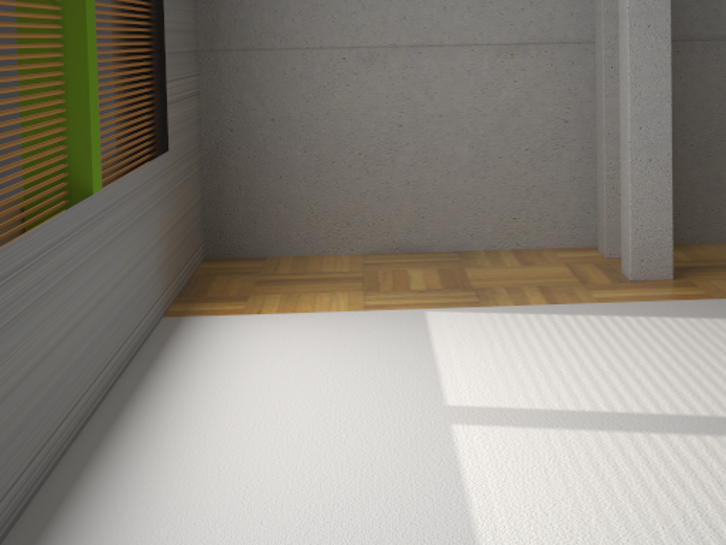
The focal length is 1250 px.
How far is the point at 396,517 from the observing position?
306cm

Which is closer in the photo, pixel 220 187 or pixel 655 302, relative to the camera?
pixel 655 302

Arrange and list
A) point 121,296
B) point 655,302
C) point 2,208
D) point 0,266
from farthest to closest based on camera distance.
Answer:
1. point 655,302
2. point 121,296
3. point 2,208
4. point 0,266

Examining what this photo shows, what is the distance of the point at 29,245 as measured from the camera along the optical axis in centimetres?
323

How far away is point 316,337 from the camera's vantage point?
4858mm

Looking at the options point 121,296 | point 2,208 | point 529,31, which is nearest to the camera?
point 2,208

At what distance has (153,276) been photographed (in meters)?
5.07

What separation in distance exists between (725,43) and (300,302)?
2.72 m

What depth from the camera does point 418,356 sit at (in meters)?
4.53

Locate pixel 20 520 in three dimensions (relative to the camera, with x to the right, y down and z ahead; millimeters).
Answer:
(-817, 585, 3149)

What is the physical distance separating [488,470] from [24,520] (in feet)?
3.80

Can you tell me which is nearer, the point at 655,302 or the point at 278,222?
the point at 655,302

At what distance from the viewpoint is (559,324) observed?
16.2 ft

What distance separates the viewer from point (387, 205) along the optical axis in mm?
6606

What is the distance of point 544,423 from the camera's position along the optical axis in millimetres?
3714

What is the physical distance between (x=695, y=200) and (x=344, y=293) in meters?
2.14

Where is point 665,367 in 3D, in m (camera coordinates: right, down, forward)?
(1.03, 0.32, 4.26)

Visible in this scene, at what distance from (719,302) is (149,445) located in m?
2.64

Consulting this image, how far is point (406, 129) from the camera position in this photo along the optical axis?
21.4 ft

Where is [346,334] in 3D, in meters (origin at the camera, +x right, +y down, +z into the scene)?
(-0.06, 0.23, 4.89)

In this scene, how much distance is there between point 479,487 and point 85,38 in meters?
1.83

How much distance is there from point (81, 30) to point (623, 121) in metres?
2.76

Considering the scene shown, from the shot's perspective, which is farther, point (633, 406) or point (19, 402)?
point (633, 406)
